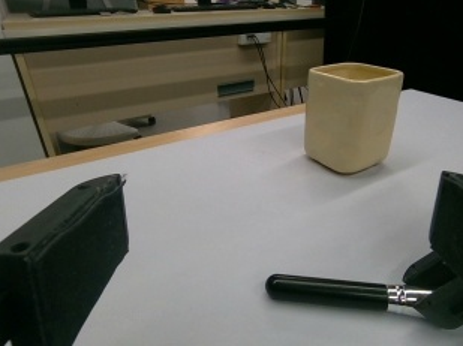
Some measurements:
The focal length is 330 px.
- Which way should the cup slide to get farther from the centre of the photo, right or left?
= right
- Where should a robot be, right or left of the cup, to push it away from the side edge of the picture it's nearest?
= right
